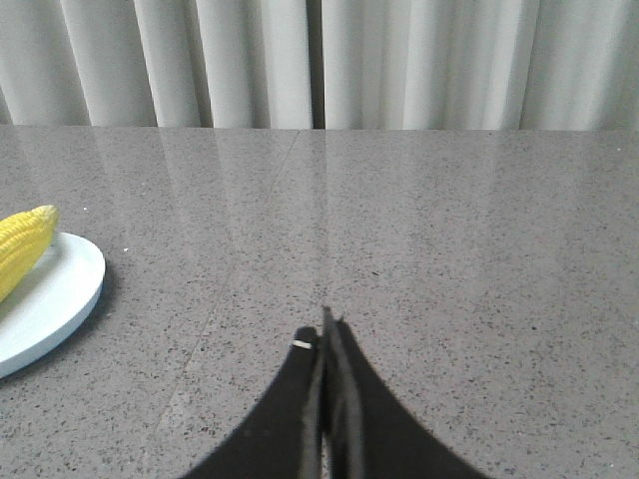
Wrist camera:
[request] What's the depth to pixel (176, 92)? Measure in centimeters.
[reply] 74
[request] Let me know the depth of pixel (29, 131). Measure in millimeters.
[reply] 759
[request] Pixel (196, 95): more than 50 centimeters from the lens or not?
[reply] Yes.
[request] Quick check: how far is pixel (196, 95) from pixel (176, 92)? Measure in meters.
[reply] 0.03
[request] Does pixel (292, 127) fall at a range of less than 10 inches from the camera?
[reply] No.
